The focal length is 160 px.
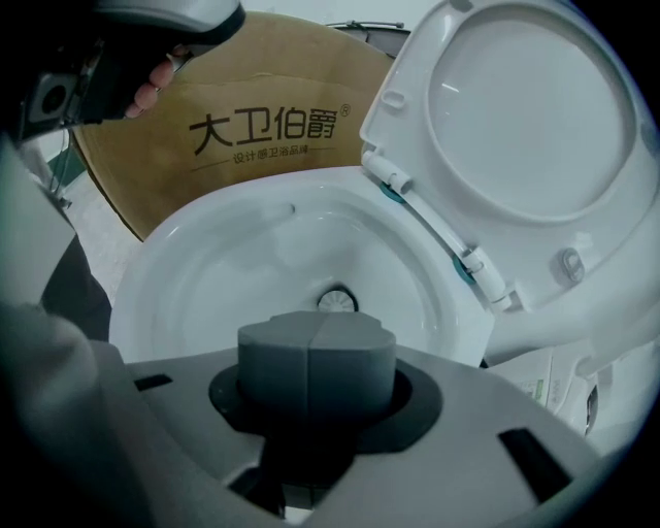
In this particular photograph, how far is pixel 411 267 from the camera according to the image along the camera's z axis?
22.2 cm

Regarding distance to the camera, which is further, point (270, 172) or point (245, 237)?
point (270, 172)

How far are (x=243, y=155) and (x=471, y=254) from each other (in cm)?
45.2

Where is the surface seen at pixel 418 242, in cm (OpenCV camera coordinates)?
(12.3, -2.6, 19.7)

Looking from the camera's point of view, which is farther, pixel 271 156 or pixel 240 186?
pixel 271 156

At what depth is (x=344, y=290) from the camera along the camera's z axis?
33.1cm

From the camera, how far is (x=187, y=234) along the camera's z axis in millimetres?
138

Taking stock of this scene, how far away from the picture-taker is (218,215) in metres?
0.16

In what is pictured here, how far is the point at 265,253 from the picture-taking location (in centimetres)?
23.5

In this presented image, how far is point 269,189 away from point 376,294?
0.25m

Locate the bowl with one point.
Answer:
[228, 269]

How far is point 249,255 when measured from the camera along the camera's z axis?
8.57 inches

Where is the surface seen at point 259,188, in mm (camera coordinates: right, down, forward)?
(-92, -98, 185)

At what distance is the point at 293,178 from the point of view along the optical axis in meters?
0.21

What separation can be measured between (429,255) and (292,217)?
209mm

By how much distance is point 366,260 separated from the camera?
10.97 inches

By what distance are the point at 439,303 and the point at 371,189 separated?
0.20m

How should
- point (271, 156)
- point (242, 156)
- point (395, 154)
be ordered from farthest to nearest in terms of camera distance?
point (271, 156) > point (242, 156) > point (395, 154)
